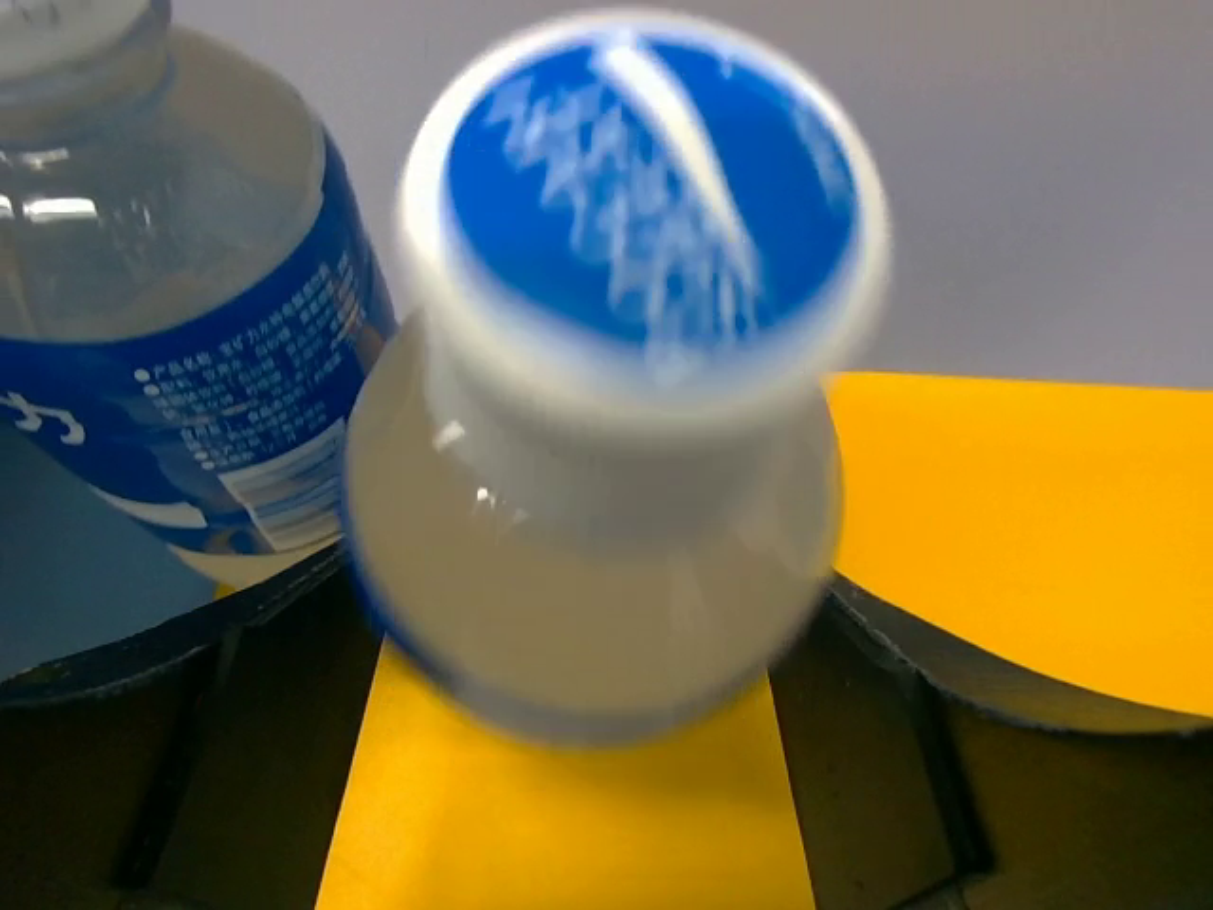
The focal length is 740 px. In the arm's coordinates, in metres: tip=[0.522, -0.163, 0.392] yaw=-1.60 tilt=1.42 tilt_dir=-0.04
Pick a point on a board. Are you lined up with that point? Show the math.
Board: pixel (1024, 512)
Spot straight below the gripper: (553, 676)
Offset right in the image ≈ 0.171 m
Offset up in the image ≈ 0.065 m
Image right, in the arm's axes = (cos(yaw), sin(yaw)) = (cos(-1.60), sin(-1.60)) = (-0.029, -1.000)
Image up, in the arm's axes = (-sin(yaw), cos(yaw)) = (1.000, -0.029)
Move = offset right × image right + offset up × image up = 0.171 × (-0.029, -1.000) + 0.065 × (1.000, -0.029) = (0.060, -0.173) m
Target = tip + move = (0.522, -0.163) + (0.060, -0.173) = (0.582, -0.336) m
Length of the move = √(0.060² + (-0.173)²) = 0.183 m
Lined up (within 0.02 m)? 0.183 ≥ 0.02, so no
